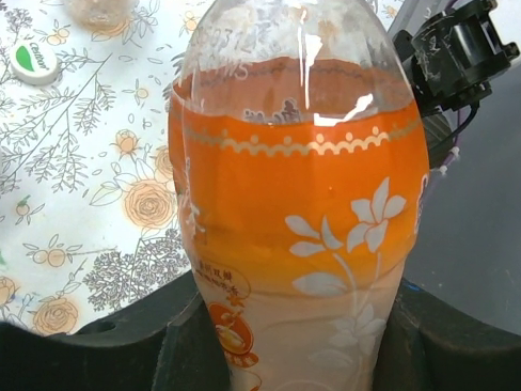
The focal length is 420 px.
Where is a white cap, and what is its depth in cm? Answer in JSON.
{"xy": [35, 64], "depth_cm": 31.3}
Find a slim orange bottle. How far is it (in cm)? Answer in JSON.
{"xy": [299, 155], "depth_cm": 6.7}
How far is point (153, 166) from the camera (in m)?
0.349
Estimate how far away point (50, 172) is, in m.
0.312
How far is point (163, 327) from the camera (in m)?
0.072
